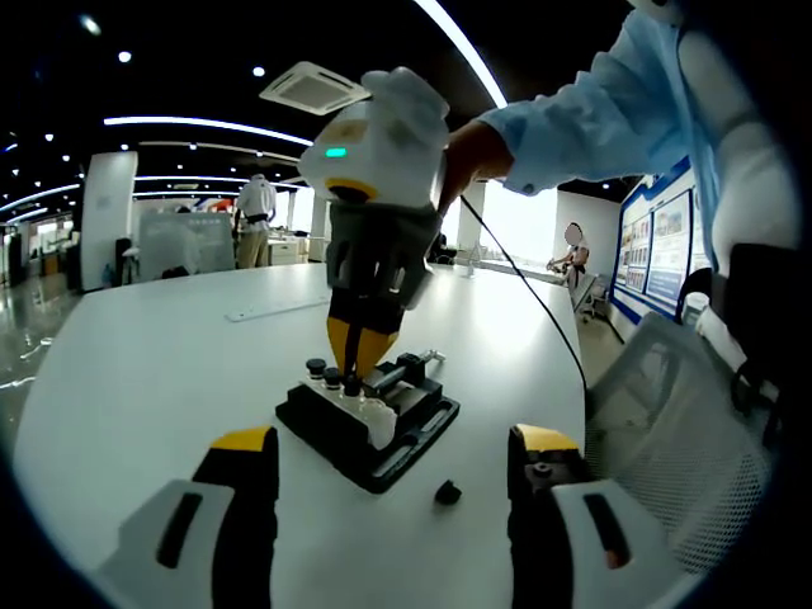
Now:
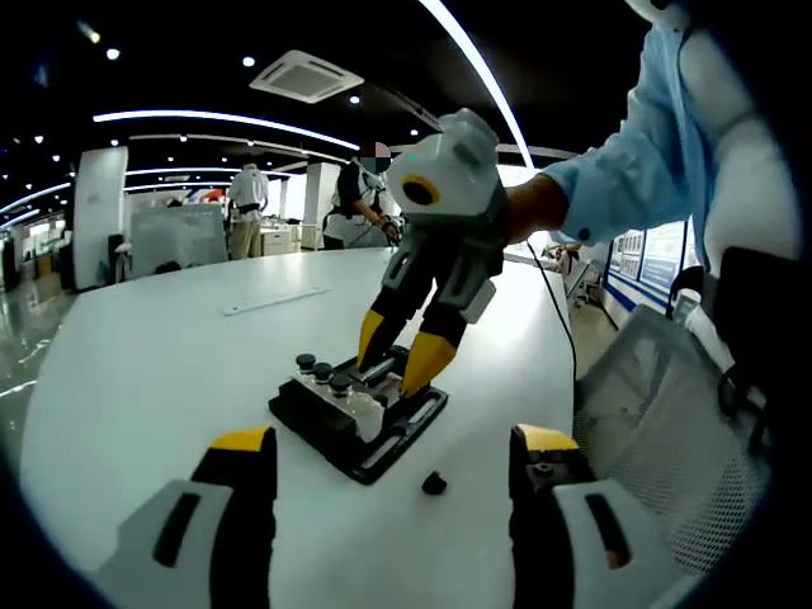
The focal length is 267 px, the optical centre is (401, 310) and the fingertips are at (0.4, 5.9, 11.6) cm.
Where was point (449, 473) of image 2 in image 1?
[463, 482]
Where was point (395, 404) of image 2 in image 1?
[407, 411]
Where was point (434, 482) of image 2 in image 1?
[448, 492]
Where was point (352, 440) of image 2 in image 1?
[363, 448]
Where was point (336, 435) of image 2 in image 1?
[348, 442]
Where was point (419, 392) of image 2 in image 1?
[429, 401]
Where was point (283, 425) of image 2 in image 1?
[291, 432]
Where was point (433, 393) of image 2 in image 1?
[444, 403]
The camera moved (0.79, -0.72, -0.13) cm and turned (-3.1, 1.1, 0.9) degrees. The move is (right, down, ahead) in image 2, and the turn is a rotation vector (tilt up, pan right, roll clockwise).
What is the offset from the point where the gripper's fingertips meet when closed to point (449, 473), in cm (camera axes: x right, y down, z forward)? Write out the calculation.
Match in image 1: (463, 482)
Lens distortion: too large to triangulate
Depth by eye ~ 19.3 cm
Right of the camera ~ 4.1 cm
Down from the camera ~ 13.7 cm
From the fingertips = (right, down, depth) - fingertips = (4.1, 13.7, 19.3) - (0.4, 5.9, 11.6) = (3.7, 7.8, 7.7) cm
Would the fingertips close on that exact spot? no
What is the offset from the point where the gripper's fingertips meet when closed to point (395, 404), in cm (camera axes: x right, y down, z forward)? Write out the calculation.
Match in image 1: (407, 411)
Lens distortion: small
Without the rotation = (407, 411) rotated by (3.1, -1.1, -0.9) degrees = (403, 395)
Shift in y = 395 - 404 = -9 px, too small to triangulate
Depth by eye ~ 24.1 cm
Right of the camera ~ -0.6 cm
Down from the camera ~ 8.8 cm
From the fingertips = (right, down, depth) - fingertips = (-0.6, 8.8, 24.1) - (0.4, 5.9, 11.6) = (-1.0, 2.9, 12.5) cm
Would the fingertips close on that exact spot? no
